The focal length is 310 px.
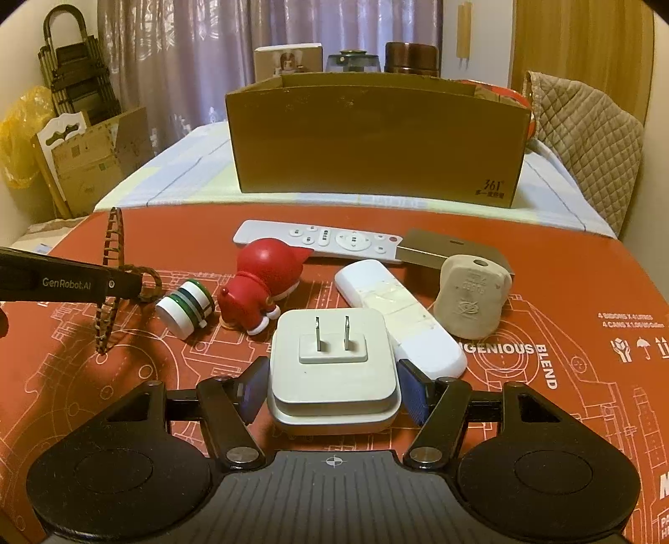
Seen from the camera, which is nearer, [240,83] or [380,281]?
[380,281]

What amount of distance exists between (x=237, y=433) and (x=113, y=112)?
2121 millimetres

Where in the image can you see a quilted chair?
(586,125)

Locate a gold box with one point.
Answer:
(443, 247)

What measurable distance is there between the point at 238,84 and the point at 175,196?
129.6cm

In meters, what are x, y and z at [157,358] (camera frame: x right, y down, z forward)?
(-0.121, 0.047, 0.185)

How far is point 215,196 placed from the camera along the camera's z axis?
0.36 m

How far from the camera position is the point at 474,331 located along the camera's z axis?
181mm

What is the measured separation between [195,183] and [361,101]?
262 mm

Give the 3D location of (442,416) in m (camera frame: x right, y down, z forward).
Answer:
(0.028, 0.032, 0.072)

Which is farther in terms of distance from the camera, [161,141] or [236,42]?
[161,141]

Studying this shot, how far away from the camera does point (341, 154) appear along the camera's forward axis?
12.29 inches

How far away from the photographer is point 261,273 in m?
0.20

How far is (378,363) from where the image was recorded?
0.12 meters

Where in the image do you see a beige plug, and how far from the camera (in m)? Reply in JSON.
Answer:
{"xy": [470, 297], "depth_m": 0.175}

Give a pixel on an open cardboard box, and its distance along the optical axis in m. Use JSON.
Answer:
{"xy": [376, 134], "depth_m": 0.291}

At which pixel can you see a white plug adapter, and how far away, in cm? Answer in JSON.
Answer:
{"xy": [332, 364], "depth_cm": 12.2}

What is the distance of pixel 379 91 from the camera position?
0.847 feet

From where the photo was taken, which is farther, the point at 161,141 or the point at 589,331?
the point at 161,141

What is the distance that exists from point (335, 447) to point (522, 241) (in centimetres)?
27.2

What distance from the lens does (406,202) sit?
0.33 m

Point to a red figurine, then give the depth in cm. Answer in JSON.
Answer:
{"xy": [261, 280], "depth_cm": 19.5}

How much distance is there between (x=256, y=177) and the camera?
1.127 ft
